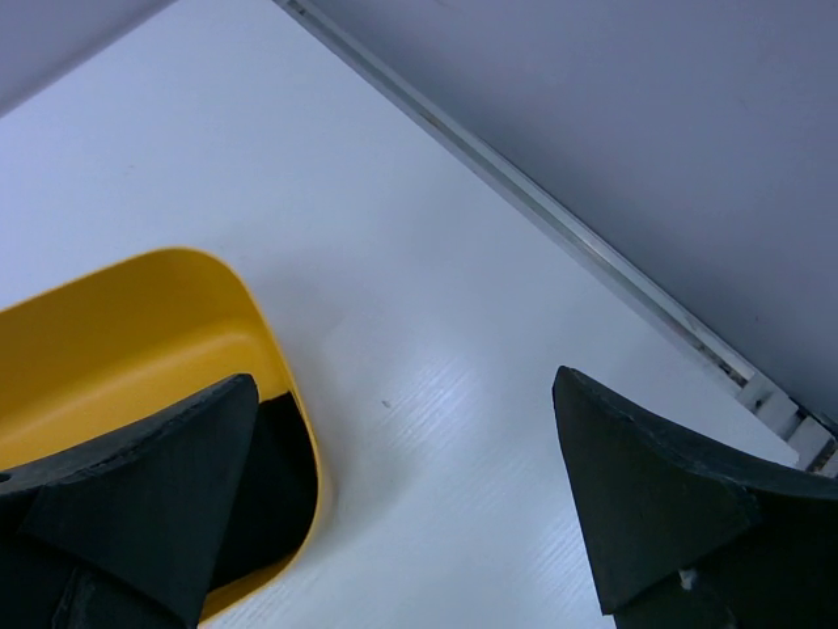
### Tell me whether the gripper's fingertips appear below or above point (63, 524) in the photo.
above

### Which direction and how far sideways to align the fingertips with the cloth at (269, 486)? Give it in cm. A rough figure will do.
10 left

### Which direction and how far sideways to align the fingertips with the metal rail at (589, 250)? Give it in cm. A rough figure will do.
15 right

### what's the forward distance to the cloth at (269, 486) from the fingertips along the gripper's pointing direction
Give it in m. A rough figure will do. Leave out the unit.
0.06

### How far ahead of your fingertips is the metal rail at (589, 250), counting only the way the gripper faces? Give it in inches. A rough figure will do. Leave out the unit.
10

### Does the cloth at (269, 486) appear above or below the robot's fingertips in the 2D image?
below

